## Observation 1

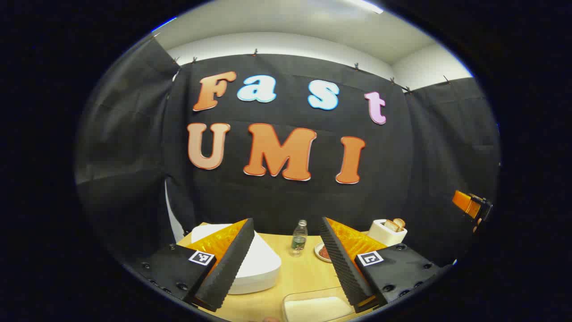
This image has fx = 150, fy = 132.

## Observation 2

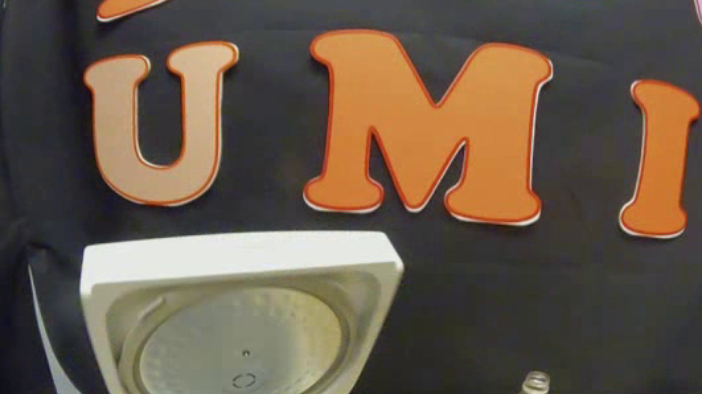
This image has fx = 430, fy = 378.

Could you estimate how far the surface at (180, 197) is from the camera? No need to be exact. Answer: About 656mm.
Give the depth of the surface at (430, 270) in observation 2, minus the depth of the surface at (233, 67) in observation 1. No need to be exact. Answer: -103mm.
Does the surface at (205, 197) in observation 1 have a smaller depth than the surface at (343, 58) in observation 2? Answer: No.
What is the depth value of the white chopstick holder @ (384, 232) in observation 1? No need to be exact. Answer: About 504mm.
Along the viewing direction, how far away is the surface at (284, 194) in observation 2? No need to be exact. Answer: About 623mm.
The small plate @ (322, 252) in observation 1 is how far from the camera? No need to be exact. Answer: About 537mm.
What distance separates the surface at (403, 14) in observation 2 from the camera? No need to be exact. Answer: About 576mm.
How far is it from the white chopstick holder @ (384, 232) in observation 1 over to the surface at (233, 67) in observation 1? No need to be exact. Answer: About 1416mm.
